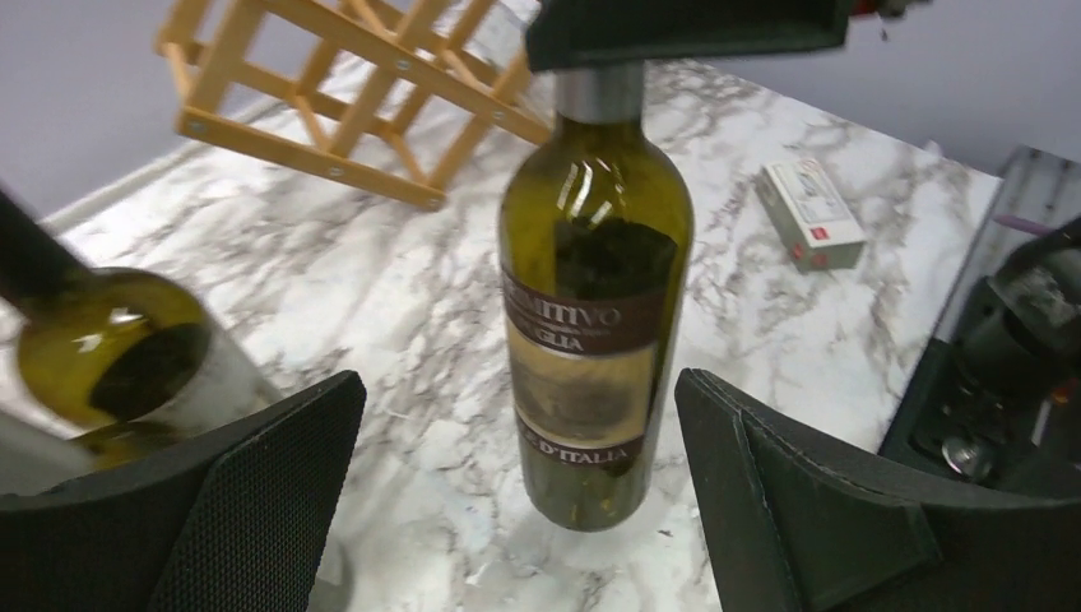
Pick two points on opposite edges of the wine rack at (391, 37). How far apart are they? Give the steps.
Physical size: about 28.5 cm
Opposite edges: (181, 104), (525, 104)
Size in the image = 525 - 181 = 344 px
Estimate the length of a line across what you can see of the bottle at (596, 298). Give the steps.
Physical size: about 6.6 cm
Opposite edges: (505, 305), (680, 292)
Size in the image = sqrt((680 - 505)^2 + (305 - 292)^2) = 175 px
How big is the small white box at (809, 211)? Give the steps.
Physical size: about 11.5 cm
Opposite edges: (784, 162), (839, 268)
Size in the image = sqrt((839 - 784)^2 + (268 - 162)^2) = 119 px
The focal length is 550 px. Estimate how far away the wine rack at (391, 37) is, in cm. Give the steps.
Depth = focal length * physical size / size in the image = 550 * 28.5 / 344 = 45.6 cm
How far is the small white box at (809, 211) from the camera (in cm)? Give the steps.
Depth = focal length * physical size / size in the image = 550 * 11.5 / 119 = 53.2 cm
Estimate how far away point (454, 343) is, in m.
0.46
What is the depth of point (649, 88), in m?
0.66
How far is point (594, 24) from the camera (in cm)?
14.3
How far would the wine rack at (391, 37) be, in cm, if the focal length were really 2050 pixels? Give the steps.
Depth = focal length * physical size / size in the image = 2050 * 28.5 / 344 = 169.8 cm
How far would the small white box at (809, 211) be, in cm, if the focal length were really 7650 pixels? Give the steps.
Depth = focal length * physical size / size in the image = 7650 * 11.5 / 119 = 739.3 cm
